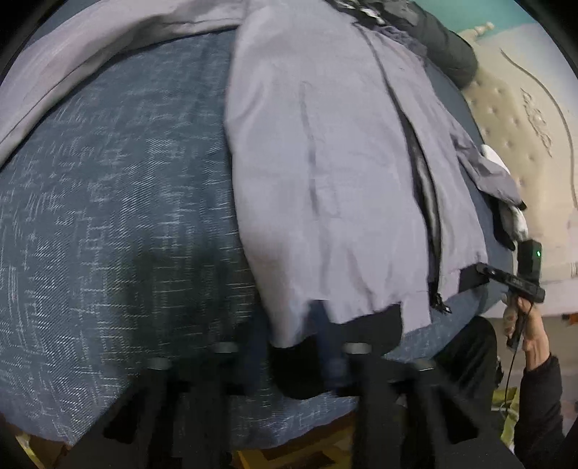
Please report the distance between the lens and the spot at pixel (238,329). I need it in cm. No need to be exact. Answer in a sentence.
The distance from the camera to the spot at pixel (238,329) is 12 cm.
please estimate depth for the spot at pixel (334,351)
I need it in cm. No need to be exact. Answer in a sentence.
The camera is separated from the spot at pixel (334,351) by 8 cm.
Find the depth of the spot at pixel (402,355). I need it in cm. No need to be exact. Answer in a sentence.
The z-distance from the camera to the spot at pixel (402,355) is 19 cm.
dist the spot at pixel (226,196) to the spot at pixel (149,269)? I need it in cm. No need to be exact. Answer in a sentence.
The distance separating the spot at pixel (226,196) and the spot at pixel (149,269) is roughly 6 cm.
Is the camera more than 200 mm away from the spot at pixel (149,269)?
No
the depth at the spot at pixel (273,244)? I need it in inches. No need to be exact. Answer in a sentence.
The depth of the spot at pixel (273,244) is 5 in.
